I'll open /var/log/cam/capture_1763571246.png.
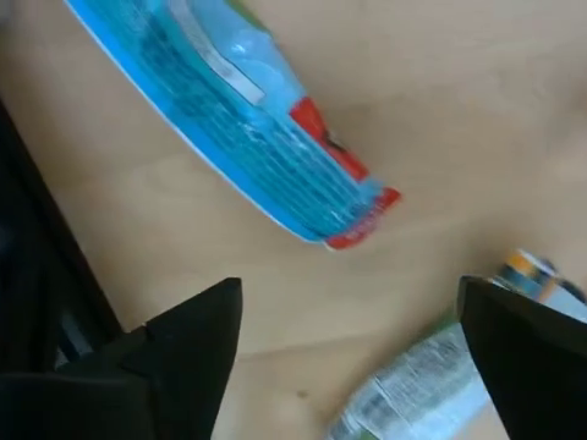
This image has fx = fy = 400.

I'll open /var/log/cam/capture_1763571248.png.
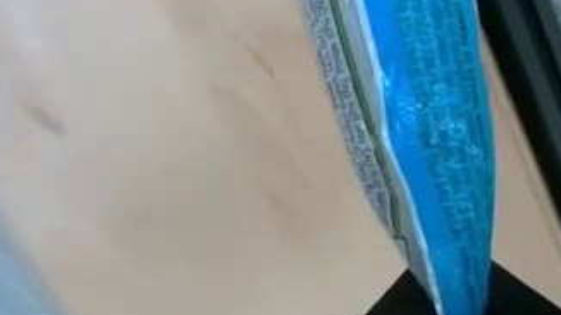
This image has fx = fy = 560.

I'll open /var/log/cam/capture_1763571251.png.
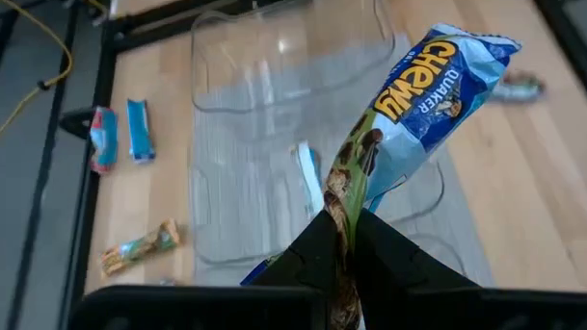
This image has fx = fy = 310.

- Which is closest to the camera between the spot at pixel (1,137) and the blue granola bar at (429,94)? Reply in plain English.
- Going with the blue granola bar at (429,94).
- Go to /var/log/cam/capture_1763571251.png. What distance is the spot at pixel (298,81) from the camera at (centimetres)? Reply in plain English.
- About 50.1 cm from the camera.
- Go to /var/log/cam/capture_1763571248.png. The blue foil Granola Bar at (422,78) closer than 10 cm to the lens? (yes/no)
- yes
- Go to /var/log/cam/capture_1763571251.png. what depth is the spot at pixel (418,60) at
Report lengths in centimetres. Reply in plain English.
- It's 10.3 cm away.
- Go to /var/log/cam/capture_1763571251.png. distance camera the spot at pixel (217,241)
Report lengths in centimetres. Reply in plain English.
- I'd say 44.4 cm.
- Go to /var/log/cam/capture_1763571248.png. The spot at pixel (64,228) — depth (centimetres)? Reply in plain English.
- It's about 21.6 cm away.
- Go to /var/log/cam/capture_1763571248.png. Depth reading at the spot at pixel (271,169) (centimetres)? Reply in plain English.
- The camera is 22.4 cm from the spot at pixel (271,169).
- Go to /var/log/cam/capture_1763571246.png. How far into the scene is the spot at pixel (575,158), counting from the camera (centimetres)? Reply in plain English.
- Looks like 15.6 cm.
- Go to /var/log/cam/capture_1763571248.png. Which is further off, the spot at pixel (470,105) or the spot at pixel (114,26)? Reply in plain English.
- The more distant is the spot at pixel (114,26).
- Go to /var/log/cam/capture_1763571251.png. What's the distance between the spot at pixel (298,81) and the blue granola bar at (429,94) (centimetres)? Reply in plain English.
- Best guess: 42.0 cm.
